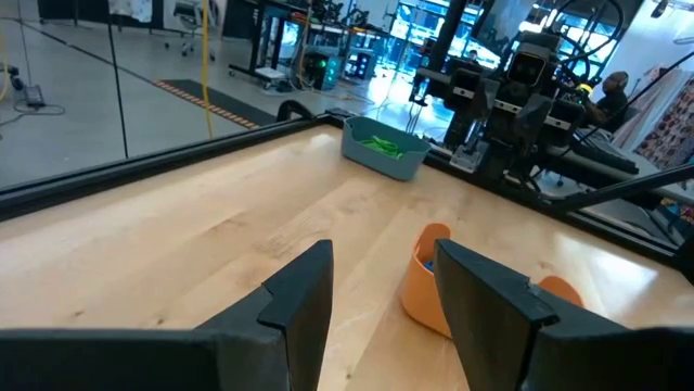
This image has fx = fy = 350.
Prompt: How far from the camera would you say the spot at pixel (138, 60) is, in inches? Leave out the unit.
Response: 152.0

Prompt: As seen in the photo, which lies farther from the camera: the spot at pixel (286, 219) or the spot at pixel (407, 293)?
Response: spot at pixel (286, 219)

Prompt: Estimate how far the spot at pixel (13, 204) lies from the spot at pixel (286, 219) in the physical scene. Give it in inches. Leave out the unit.
Response: 9.3

Prompt: Is the spot at pixel (48, 277) or the spot at pixel (121, 201) the nearer one?
Response: spot at pixel (48, 277)

Prompt: How far is the spot at pixel (214, 267) from where the picture was taken, in inches? Leave out the unit.
Response: 12.0

Prompt: Check whether the distance from the camera to the spot at pixel (13, 204) is below 19 inches. (Y/N)
Response: Y

